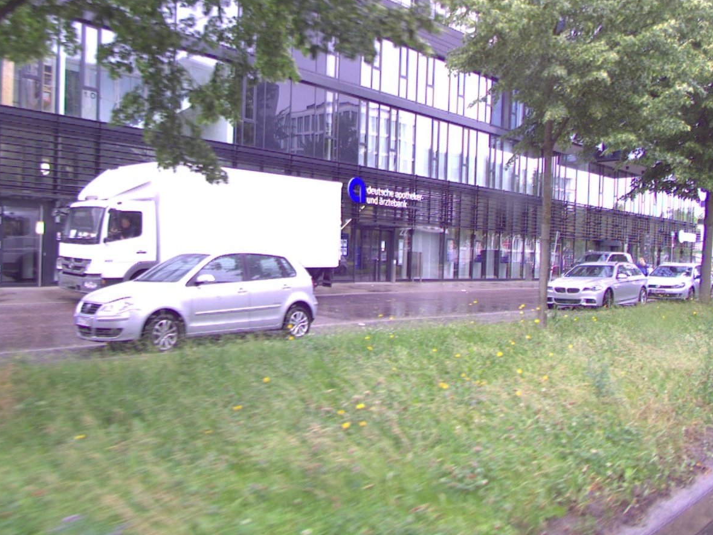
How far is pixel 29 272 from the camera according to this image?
1982 centimetres

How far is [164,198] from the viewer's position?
1405cm

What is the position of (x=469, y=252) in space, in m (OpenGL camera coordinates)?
(6.06, 0.75, -33.30)

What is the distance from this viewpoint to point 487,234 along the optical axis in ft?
111

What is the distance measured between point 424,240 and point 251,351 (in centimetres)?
2412

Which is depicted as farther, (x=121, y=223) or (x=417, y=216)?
(x=417, y=216)

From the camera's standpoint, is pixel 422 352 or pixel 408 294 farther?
pixel 408 294

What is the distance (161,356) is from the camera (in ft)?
22.5

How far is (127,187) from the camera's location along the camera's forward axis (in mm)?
13592

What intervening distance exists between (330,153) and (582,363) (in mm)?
20115

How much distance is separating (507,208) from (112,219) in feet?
84.4

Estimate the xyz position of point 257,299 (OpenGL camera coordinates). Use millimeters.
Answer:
(-1525, -478, -9122)

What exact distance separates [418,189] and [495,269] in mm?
8284

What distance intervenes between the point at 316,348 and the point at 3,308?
28.3 feet

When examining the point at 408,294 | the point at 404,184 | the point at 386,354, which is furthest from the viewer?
the point at 404,184

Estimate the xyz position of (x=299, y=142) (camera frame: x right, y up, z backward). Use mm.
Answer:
(-2332, 4864, -24218)

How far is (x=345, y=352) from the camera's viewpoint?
25.0ft

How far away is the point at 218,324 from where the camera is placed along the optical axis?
28.2ft

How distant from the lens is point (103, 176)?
1480cm

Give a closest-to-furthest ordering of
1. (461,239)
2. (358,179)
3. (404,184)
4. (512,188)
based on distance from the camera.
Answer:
(358,179), (404,184), (461,239), (512,188)

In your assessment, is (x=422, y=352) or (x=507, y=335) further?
(x=507, y=335)

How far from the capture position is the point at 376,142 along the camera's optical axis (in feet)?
90.7

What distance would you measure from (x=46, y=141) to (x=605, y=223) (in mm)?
37520
